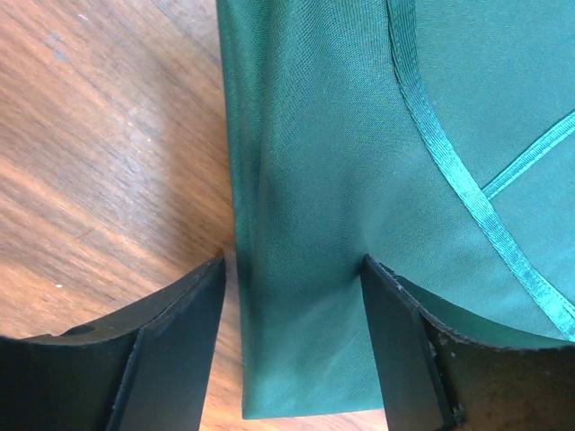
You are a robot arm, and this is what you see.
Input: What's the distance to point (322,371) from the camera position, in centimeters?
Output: Maybe 17.9 cm.
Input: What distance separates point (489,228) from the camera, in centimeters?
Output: 15.8 cm or so.
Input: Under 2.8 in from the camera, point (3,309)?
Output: No
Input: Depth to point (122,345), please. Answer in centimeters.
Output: Point (122,345) sits about 6.4 cm away.
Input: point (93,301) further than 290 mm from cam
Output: No
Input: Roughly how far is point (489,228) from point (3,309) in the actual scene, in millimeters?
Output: Just about 216 mm.
